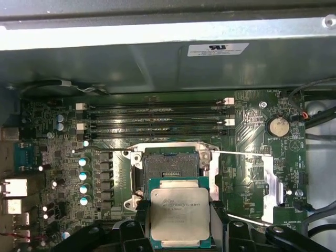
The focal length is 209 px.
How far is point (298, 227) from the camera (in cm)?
21.8
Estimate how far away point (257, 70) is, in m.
0.152
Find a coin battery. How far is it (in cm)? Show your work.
Position in the image: (277, 126)
Endpoints: (266, 126), (289, 126)
Apparent span = 289 - 266 = 23 px
Actual span ≈ 2.3 cm
Distance from the camera = focal length * actual span / apparent span = 209 * 2.3 / 23 = 20.9 cm
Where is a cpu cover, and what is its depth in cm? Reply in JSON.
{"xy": [270, 189], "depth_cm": 17.2}
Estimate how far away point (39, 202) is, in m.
0.221
